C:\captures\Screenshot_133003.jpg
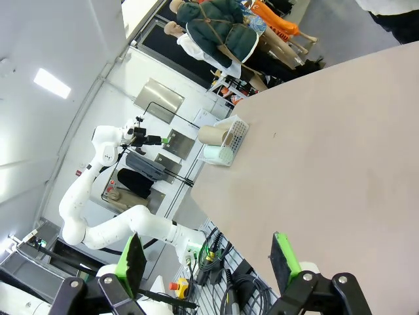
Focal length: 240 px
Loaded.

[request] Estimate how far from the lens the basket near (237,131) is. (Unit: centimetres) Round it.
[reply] The basket near (237,131) sits 93 centimeters from the camera.
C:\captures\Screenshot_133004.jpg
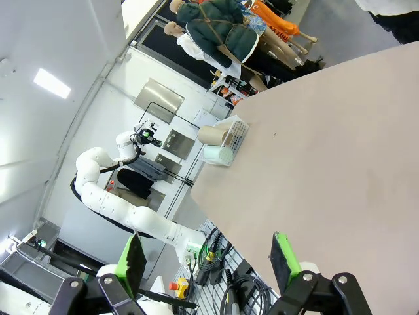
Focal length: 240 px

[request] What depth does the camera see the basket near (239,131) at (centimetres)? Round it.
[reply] In this image, the depth of the basket near (239,131) is roughly 94 centimeters.
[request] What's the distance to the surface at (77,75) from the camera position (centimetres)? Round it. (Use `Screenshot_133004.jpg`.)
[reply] The distance from the camera to the surface at (77,75) is 296 centimeters.
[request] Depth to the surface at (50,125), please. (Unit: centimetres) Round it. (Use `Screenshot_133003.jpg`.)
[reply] The distance between the lens and the surface at (50,125) is 300 centimeters.
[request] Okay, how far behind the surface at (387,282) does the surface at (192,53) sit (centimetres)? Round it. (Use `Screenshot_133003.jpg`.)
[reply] The surface at (192,53) is more remote from the camera than the surface at (387,282) by 203 centimeters.
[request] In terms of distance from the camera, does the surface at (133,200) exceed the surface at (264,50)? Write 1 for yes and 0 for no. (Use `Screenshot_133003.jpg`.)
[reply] 1
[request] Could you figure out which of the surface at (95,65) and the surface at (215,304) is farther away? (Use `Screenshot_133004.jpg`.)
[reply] Of the surface at (95,65) and the surface at (215,304), the one with the larger depth is the surface at (95,65).
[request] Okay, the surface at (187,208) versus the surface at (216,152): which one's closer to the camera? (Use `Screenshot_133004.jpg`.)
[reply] Of the surface at (187,208) and the surface at (216,152), nearest the camera position is the surface at (216,152).
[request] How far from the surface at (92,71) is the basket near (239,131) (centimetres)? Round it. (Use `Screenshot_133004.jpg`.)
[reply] A string stretched from the basket near (239,131) to the surface at (92,71) would measure 349 centimeters.
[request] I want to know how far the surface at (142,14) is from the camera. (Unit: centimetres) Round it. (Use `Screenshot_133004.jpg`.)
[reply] The surface at (142,14) is at a depth of 346 centimeters.
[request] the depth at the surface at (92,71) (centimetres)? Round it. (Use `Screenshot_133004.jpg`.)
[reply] Relative to the camera, the surface at (92,71) sits at a depth of 339 centimeters.
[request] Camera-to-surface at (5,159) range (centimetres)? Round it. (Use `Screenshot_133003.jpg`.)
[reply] From where the picture was taken, the surface at (5,159) is about 215 centimeters away.
